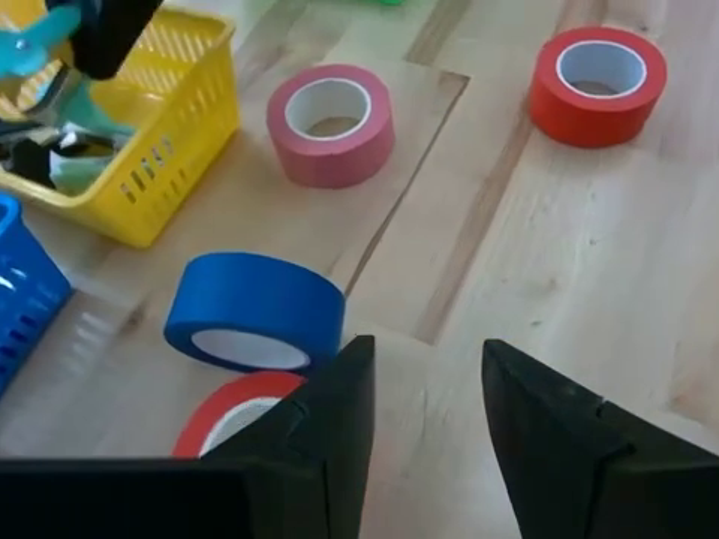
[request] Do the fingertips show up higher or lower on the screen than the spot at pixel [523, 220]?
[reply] The fingertips are lower in the frame.
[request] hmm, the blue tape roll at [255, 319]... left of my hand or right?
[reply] Left, as far as I can tell.
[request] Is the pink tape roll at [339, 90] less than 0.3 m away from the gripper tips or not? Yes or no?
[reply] Yes.
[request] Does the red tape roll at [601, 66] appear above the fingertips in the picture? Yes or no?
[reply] Yes.
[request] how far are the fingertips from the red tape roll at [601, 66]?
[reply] The red tape roll at [601, 66] is 8.4 in away.
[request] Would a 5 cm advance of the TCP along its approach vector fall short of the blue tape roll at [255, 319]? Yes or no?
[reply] No.
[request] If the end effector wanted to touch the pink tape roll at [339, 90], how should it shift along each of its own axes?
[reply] Measured from the fingertips in gripper coordinates, the pink tape roll at [339, 90] lies 1.3 in left, 2.3 in up and 6.7 in forward.
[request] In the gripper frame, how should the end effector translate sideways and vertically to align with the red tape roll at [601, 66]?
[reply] The alignment correction needed for the red tape roll at [601, 66] in gripper coordinates is 4.0 in right and 2.8 in up.
